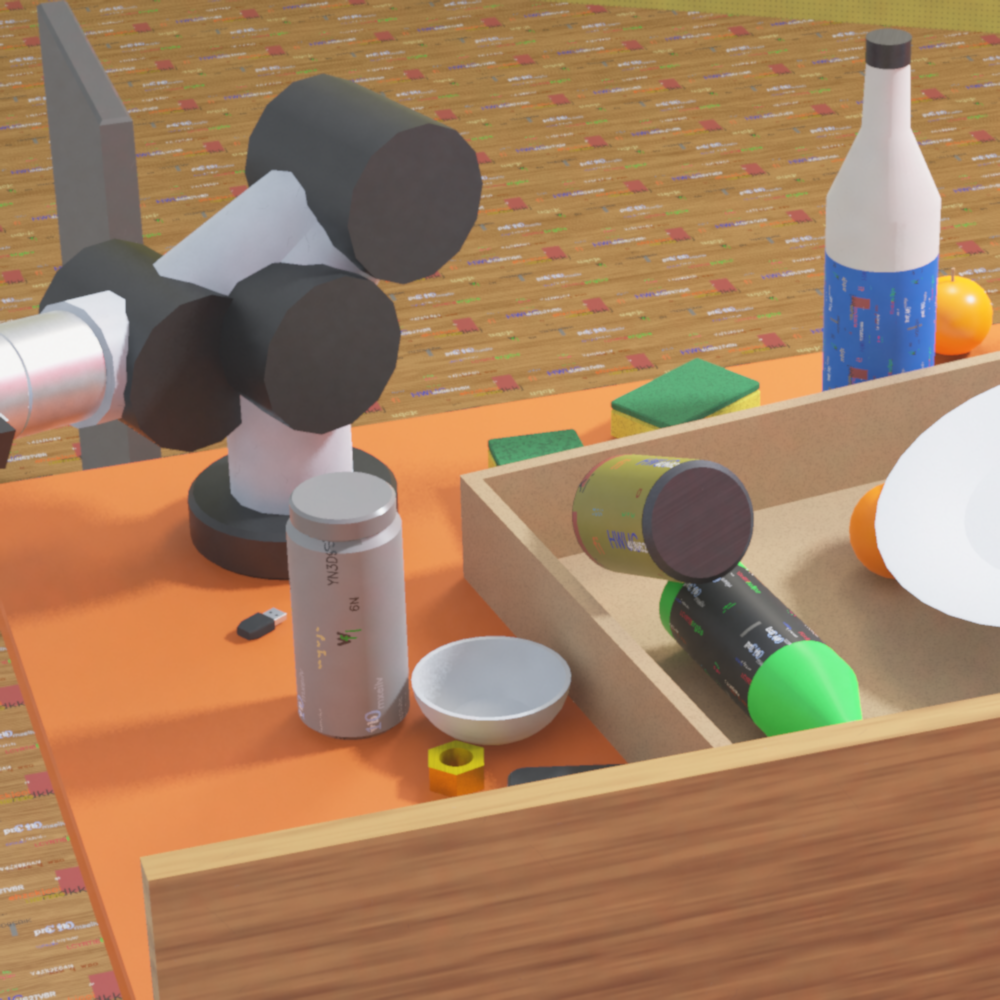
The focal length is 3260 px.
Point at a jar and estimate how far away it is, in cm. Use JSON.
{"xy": [348, 605], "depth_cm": 190.1}
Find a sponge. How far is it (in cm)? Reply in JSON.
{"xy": [683, 398], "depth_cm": 227.4}
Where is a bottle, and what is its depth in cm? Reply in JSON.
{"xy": [881, 235], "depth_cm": 214.8}
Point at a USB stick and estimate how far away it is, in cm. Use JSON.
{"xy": [260, 624], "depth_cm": 205.8}
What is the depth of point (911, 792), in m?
1.61
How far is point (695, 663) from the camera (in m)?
2.01
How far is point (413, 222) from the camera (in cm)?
206.9
